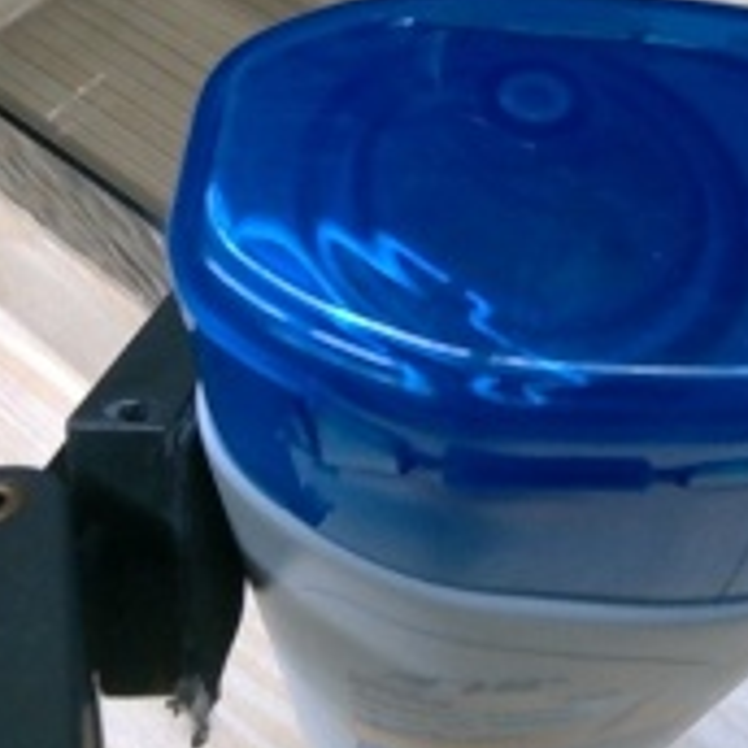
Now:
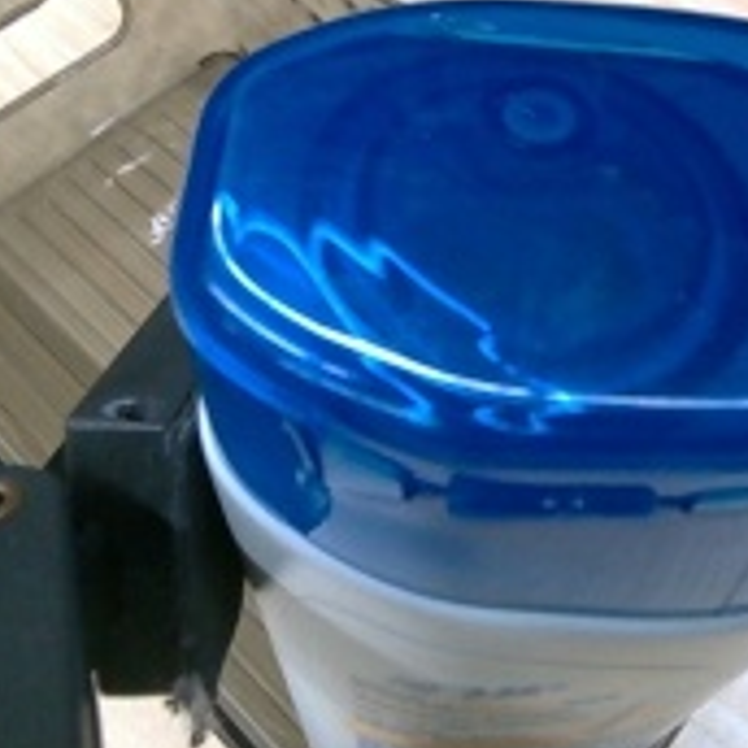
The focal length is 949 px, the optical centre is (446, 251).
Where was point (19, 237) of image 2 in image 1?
[12, 64]
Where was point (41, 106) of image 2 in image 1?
out of view
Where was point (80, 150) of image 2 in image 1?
out of view
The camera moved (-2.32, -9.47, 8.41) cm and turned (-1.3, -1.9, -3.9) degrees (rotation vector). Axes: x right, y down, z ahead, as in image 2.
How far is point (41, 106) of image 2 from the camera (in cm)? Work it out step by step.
Match in image 1: out of view, so can't triangulate
Depth ≈ 30.6 cm
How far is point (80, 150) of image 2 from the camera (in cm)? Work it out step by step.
Match in image 1: out of view, so can't triangulate
Depth ≈ 32.6 cm
